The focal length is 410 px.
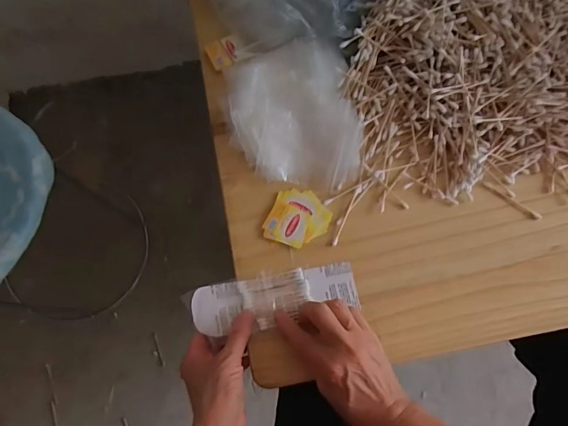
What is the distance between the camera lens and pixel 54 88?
987 mm

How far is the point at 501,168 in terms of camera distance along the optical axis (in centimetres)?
46.4

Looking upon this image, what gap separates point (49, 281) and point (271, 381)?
0.702 metres

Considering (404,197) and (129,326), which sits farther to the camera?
(129,326)

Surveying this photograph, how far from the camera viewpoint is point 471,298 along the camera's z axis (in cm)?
43.5

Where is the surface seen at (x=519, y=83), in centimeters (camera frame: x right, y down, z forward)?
(25.8, -14.2, 45.6)

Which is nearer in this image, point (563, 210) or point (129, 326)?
point (563, 210)

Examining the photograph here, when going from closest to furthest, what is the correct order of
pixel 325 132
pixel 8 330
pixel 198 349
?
pixel 198 349, pixel 325 132, pixel 8 330

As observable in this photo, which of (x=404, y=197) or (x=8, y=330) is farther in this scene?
(x=8, y=330)

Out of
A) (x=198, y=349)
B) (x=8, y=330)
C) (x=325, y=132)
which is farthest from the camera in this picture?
(x=8, y=330)

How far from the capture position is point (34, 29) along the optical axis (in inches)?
33.01

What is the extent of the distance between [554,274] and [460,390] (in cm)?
51.1

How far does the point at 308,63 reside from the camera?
467mm

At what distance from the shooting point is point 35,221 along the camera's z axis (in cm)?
54.4

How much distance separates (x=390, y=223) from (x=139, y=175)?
0.710 meters

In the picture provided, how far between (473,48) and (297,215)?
0.272 metres

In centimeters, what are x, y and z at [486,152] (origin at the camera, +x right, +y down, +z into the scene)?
(22.3, -6.6, 45.6)

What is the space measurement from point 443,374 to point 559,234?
519 mm

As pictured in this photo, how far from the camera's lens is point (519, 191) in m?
0.466

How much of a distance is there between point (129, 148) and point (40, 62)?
0.264 metres

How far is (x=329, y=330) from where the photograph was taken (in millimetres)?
372

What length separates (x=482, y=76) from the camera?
462 millimetres

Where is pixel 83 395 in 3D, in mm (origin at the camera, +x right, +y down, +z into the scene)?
(-431, 392, 853)
